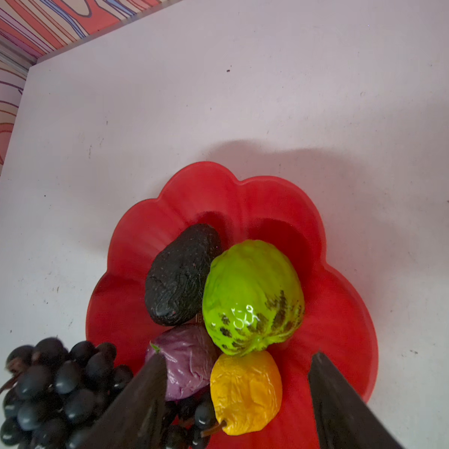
<question>If I rotate the picture 90 degrees clockwise, is the gripper below or above the blackish avocado?</question>
<answer>below</answer>
<question>With a horizontal ruler's zero at the left edge of the photo, which has the smaller reading, the lime-green lumpy fruit at x=253, y=300 or the blackish avocado?</question>
<answer>the blackish avocado</answer>
